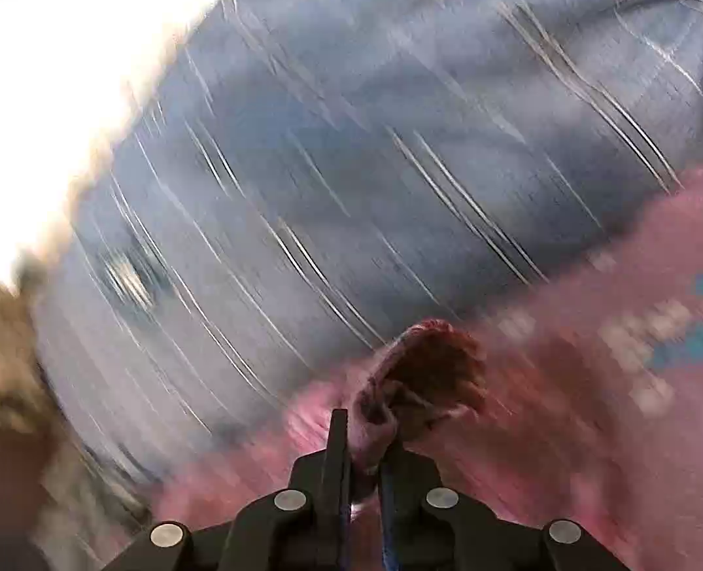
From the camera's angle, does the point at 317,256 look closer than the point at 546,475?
No

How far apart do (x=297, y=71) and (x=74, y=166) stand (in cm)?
61.5

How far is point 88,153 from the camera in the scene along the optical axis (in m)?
0.628

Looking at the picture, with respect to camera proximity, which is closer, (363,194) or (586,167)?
(586,167)

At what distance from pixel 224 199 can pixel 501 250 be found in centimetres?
26.1

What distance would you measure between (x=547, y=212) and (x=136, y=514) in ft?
2.385

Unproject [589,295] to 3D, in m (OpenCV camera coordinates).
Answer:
(0.149, 0.004, 0.219)

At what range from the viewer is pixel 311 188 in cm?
34.5

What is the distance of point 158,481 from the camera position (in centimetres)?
58.3

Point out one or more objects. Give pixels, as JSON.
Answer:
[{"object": "pink garment", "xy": [429, 377]}]

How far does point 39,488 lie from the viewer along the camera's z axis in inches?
22.02

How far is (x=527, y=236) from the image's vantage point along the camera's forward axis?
0.985 ft

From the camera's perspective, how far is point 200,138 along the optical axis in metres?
0.368

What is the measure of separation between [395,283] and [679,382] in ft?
0.816

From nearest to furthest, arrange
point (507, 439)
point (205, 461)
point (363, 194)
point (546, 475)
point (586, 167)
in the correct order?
point (546, 475)
point (507, 439)
point (586, 167)
point (363, 194)
point (205, 461)

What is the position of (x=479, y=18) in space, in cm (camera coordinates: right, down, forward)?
(9.5, -20.6, 24.5)

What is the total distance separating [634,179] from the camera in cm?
25.6

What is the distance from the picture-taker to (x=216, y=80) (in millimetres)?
348
